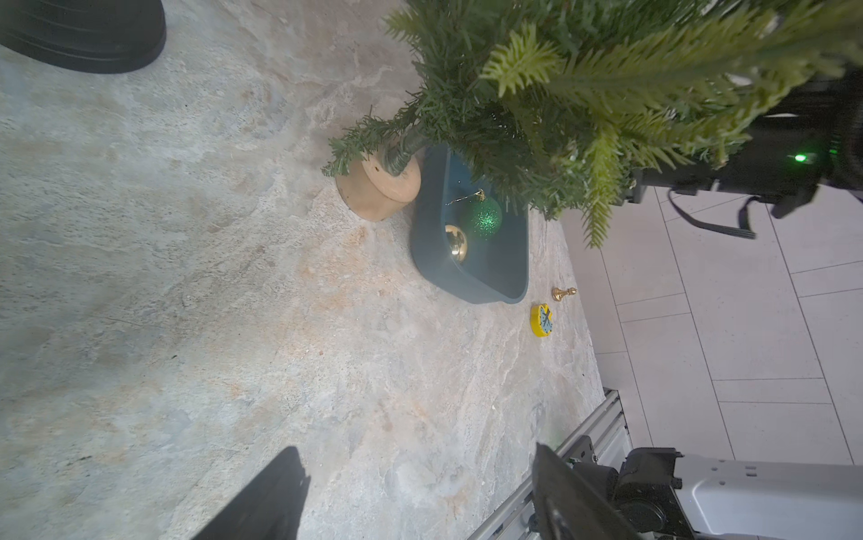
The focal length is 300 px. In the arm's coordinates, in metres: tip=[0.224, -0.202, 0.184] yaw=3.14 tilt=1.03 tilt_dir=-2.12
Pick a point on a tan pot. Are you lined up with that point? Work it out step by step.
Tan pot: pixel (375, 194)
Going straight down, the gripper lands at: (261, 422)
Offset right in the image ≈ 0.058 m
Offset up in the image ≈ 0.186 m
Image right, in the arm's axes = (cos(yaw), sin(yaw)) = (cos(3.14), sin(3.14)) = (-1.000, 0.002)
Image up, in the arm's axes = (-sin(yaw), cos(yaw)) = (-0.002, -1.000)
Move = offset right · image right + offset up · image up = 0.058 · (-1.000, 0.002) + 0.186 · (-0.002, -1.000) = (-0.058, -0.186) m
Target = tip + move = (0.224, -0.202) + (-0.058, -0.186) = (0.166, -0.388) m
Length of the move = √((-0.058)² + (-0.186)²) = 0.195 m
Lined up (within 0.02 m)? 0.195 ≥ 0.02, so no
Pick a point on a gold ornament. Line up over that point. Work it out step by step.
Gold ornament: pixel (456, 237)
Going straight down, the gripper lands at: (261, 422)
Offset right in the image ≈ 0.160 m
Offset up in the image ≈ 0.174 m
Image right, in the arm's axes = (cos(yaw), sin(yaw)) = (cos(3.14), sin(3.14)) = (-1.000, 0.002)
Image up, in the arm's axes = (-sin(yaw), cos(yaw)) = (-0.002, -1.000)
Move = offset right · image right + offset up · image up = 0.160 · (-1.000, 0.002) + 0.174 · (-0.002, -1.000) = (-0.160, -0.174) m
Target = tip + move = (0.224, -0.202) + (-0.160, -0.174) = (0.064, -0.376) m
Length of the move = √((-0.160)² + (-0.174)²) = 0.236 m
Lined up already (within 0.02 m)? 0.236 ≥ 0.02, so no
